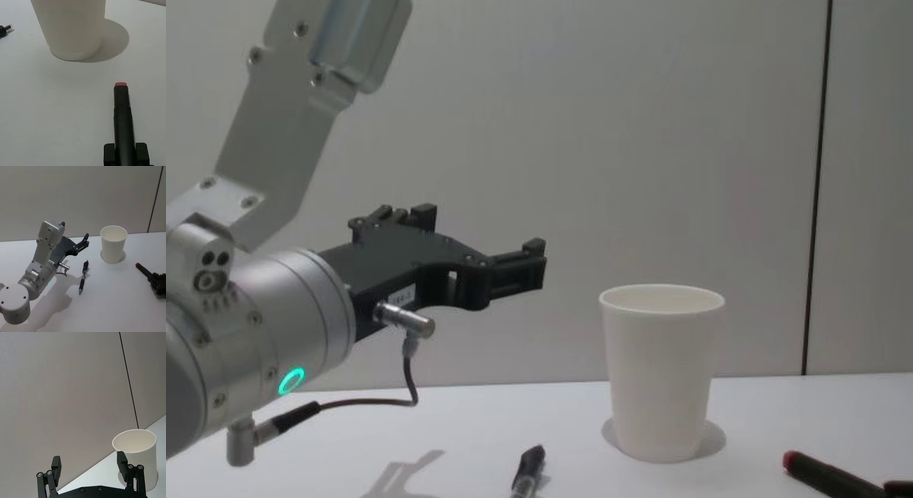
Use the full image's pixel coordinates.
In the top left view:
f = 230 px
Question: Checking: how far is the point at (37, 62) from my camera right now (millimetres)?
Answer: 279 millimetres, roughly.

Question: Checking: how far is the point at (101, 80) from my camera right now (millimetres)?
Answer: 251 millimetres, roughly.

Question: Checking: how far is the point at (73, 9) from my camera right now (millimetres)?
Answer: 220 millimetres, roughly.

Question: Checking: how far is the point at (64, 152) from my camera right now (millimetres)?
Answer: 200 millimetres, roughly.

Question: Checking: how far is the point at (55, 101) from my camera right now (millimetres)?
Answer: 239 millimetres, roughly.

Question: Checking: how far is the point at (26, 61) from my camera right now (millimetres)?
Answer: 283 millimetres, roughly.

